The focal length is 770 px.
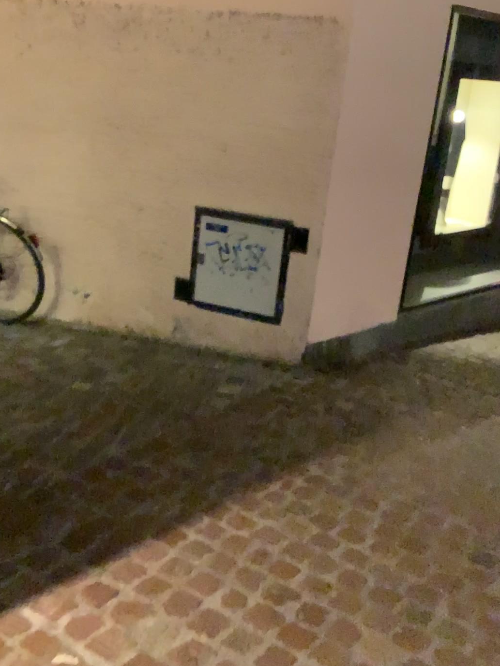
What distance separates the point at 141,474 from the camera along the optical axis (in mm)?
2776

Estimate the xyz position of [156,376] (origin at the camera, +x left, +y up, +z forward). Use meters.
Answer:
(0.46, -0.21, 3.78)

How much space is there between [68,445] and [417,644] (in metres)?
1.50

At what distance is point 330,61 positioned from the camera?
3.55 meters

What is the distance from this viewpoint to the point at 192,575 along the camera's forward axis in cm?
222

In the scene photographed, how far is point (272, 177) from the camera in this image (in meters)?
3.81

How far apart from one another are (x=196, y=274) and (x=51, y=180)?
1.00 metres

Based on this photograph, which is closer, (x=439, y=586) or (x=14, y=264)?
(x=439, y=586)

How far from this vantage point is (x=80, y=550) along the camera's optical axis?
2.28m

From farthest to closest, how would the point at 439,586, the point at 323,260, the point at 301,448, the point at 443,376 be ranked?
the point at 443,376 → the point at 323,260 → the point at 301,448 → the point at 439,586

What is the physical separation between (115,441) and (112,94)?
1.95 metres

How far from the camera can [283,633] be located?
202 cm

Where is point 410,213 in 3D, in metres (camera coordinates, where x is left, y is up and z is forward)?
(-0.88, 0.66, 4.28)

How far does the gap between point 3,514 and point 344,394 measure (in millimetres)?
1845

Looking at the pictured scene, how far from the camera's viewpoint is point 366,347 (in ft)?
14.2

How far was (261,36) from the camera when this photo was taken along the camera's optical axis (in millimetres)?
3636

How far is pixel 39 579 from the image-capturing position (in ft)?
6.96

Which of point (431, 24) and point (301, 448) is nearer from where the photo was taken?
point (301, 448)

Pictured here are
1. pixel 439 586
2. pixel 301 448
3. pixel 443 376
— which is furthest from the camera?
pixel 443 376

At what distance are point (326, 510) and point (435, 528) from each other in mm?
370

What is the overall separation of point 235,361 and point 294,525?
1.61 m

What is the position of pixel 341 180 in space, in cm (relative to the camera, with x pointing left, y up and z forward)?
(-44, 74, 376)
